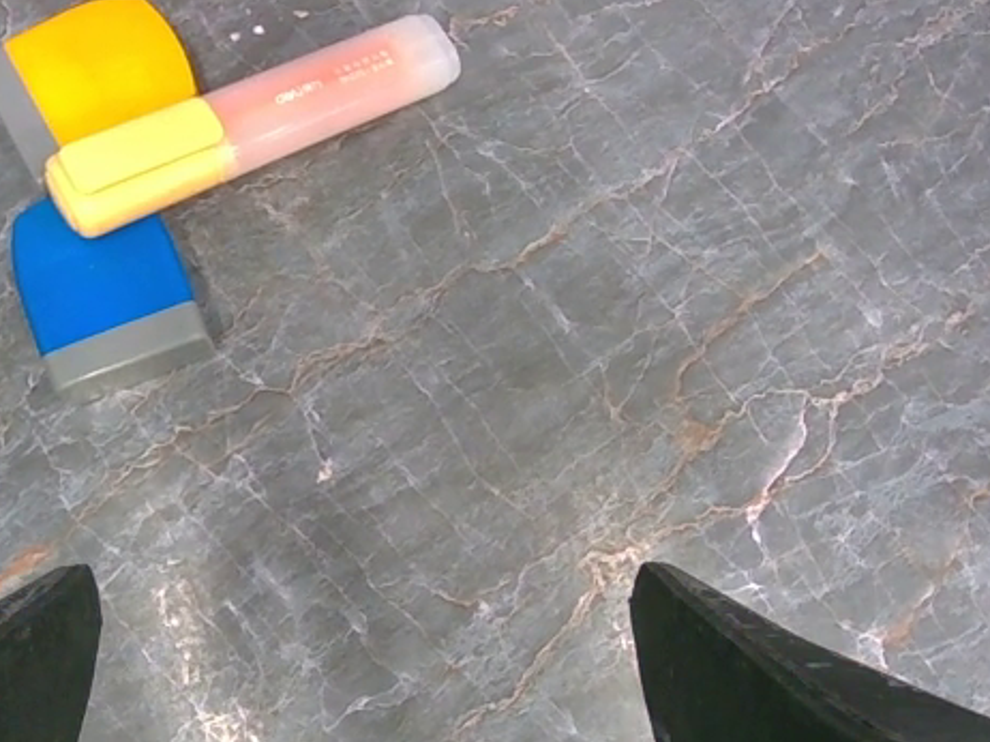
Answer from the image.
Prompt: Which side of centre, right or left, is the only one the blue eraser is absent from?
Response: Right.

Prompt: If this photo were flipped vertically, which side would the blue eraser be on, left or right?
Response: Left.

Prompt: Scanning the photo from top to bottom, do you reach the yellow block @ column 99, row 63 after the blue eraser?
Response: No.

Prompt: Suppose the picture is drawn on a screen starting at its bottom row. Which shows up first, the blue eraser or the yellow block @ column 99, row 63?
Response: The blue eraser.

